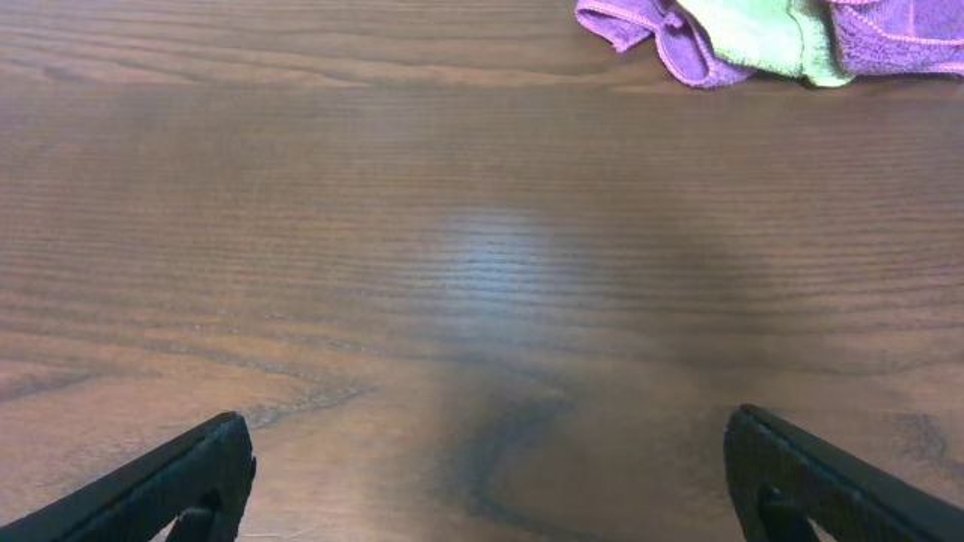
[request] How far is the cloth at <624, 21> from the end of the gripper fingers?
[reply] Roughly 0.289 m.
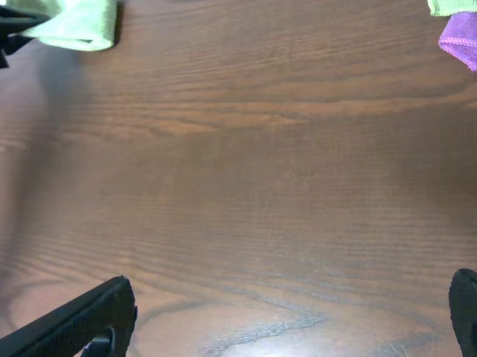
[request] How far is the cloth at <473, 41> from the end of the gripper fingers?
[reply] Roughly 0.284 m.
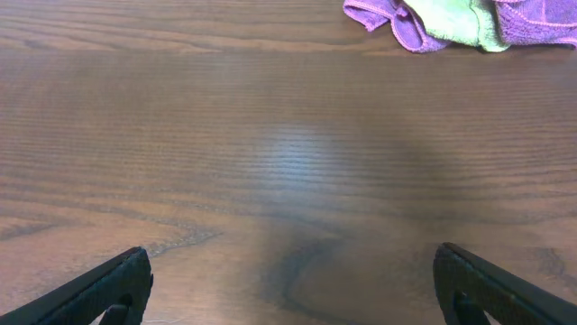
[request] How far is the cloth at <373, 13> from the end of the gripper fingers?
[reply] Roughly 0.289 m.
